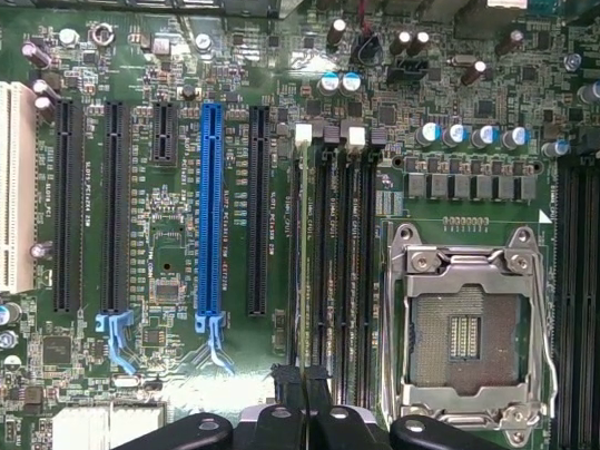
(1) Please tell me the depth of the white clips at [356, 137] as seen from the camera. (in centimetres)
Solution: 18 cm
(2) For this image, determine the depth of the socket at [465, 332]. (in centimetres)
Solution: 20 cm
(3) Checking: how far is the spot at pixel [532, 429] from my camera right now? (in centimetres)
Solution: 21 cm
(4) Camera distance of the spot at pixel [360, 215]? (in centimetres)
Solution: 20 cm
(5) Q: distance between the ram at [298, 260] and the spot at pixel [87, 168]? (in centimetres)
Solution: 10 cm
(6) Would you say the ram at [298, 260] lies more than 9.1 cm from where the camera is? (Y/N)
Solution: Y
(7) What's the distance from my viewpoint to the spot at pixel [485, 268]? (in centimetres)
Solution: 20 cm
